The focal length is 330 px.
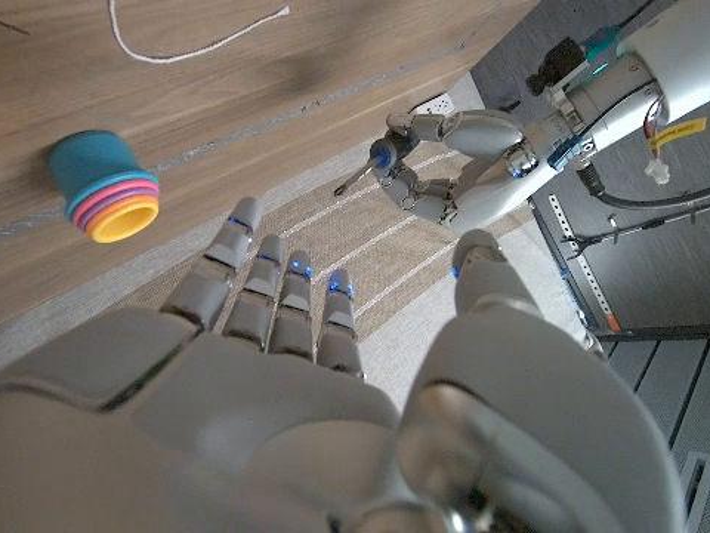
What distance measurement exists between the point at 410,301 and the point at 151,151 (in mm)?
607

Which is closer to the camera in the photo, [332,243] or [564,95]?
[564,95]

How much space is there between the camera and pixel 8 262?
0.297m

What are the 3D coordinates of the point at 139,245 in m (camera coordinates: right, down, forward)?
(-0.335, -0.031, 0.473)

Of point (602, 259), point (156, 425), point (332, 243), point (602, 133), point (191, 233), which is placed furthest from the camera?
point (602, 259)

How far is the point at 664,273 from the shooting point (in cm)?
183.1

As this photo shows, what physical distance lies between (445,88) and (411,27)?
0.473m

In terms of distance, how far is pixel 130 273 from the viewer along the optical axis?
49.8 centimetres

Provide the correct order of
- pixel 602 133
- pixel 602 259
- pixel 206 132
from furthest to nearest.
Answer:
pixel 602 259, pixel 206 132, pixel 602 133

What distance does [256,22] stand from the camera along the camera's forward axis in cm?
24.9

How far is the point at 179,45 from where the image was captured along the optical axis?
0.722 ft

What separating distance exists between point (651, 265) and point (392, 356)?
1.806 metres

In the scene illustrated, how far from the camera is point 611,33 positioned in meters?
0.309

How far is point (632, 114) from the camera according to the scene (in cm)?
28.8

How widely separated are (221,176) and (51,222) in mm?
213

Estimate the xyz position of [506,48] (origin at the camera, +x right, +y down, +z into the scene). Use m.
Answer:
(0.705, -0.956, 1.677)

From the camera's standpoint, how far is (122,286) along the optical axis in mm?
489

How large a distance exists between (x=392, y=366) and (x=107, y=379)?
27.62 inches

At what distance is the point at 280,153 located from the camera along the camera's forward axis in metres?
0.529

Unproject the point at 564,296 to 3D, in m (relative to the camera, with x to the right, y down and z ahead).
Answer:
(0.622, 0.086, 1.071)

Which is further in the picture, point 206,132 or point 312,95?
point 312,95

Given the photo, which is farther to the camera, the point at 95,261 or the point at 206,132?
the point at 95,261
